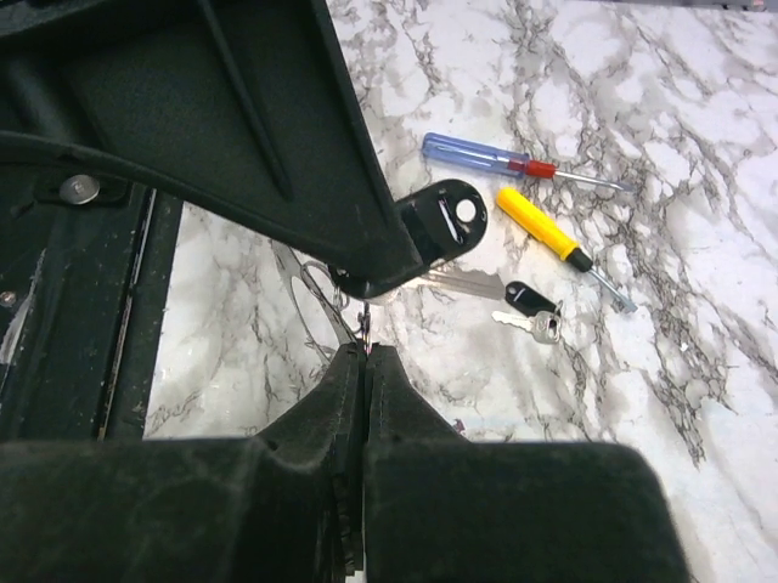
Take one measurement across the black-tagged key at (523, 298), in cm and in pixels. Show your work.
Physical size ~ 3.5 cm
Edges: (505, 286), (543, 311)
Size in the image = sqrt((543 - 505)**2 + (311 - 286)**2) = 45 px
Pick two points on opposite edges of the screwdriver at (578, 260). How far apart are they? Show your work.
Physical size ~ 14.8 cm
Edges: (499, 190), (635, 310)
Size in the image = sqrt((635 - 499)**2 + (310 - 190)**2) = 181 px
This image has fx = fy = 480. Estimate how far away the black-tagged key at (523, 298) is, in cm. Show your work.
Distance from the camera = focal length * physical size / size in the image = 480 * 3.5 / 45 = 37.3 cm
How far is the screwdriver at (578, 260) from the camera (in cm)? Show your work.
Distance from the camera = focal length * physical size / size in the image = 480 * 14.8 / 181 = 39.2 cm
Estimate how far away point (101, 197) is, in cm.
38.2
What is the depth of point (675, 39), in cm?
56.8
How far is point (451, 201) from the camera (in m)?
0.134
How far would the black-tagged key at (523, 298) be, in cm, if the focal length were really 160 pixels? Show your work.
Distance from the camera = focal length * physical size / size in the image = 160 * 3.5 / 45 = 12.4 cm
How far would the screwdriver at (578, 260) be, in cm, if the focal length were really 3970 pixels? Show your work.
Distance from the camera = focal length * physical size / size in the image = 3970 * 14.8 / 181 = 324.6 cm
